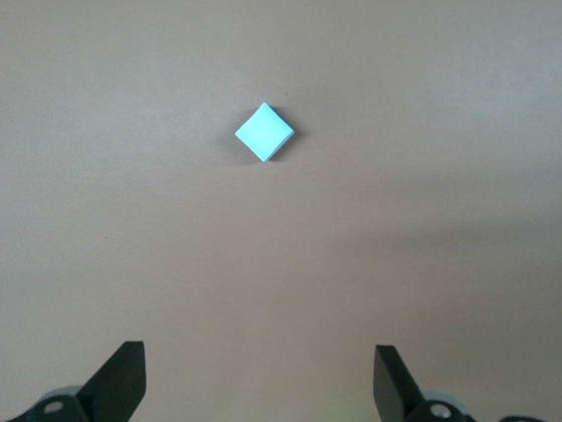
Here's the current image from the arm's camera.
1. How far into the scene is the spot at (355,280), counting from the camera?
64.2 centimetres
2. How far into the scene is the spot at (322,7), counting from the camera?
57.7 centimetres
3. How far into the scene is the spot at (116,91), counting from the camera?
61.3 centimetres
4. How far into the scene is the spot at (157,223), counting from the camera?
64.4 centimetres
